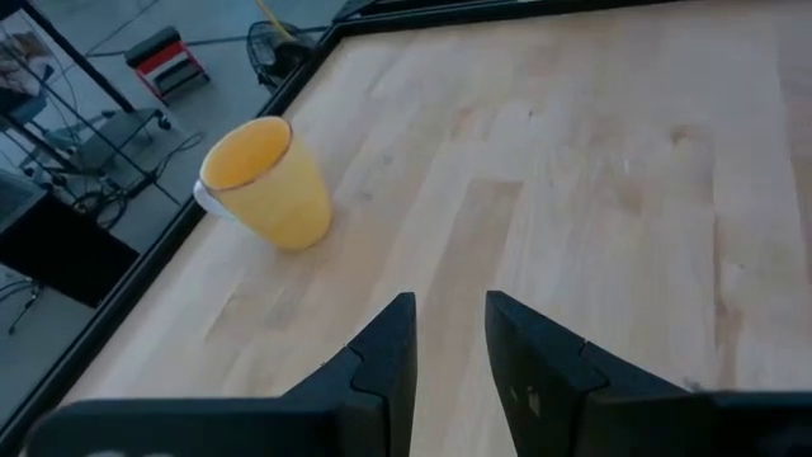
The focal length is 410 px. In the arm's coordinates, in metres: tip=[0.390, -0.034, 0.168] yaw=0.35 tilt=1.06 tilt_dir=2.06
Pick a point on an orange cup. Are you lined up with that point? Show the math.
Orange cup: at (264, 180)
Going straight down, the gripper lands at: (502, 452)
Offset right in the picture ≈ -0.146 m
Offset up in the picture ≈ 0.176 m
Picture right, in the arm's axes = (cos(yaw), sin(yaw)) = (cos(0.35), sin(0.35)) = (0.939, 0.343)
Picture up, in the arm's axes = (-sin(yaw), cos(yaw)) = (-0.343, 0.939)
Move = offset right × picture right + offset up × picture up = -0.146 × (0.939, 0.343) + 0.176 × (-0.343, 0.939) = (-0.197, 0.115) m
New position = tip + move = (0.390, -0.034) + (-0.197, 0.115) = (0.193, 0.081) m
Length of the move = √((-0.197)² + 0.115²) = 0.228 m
Lined up (within 0.02 m)? 0.228 ≥ 0.02, so no
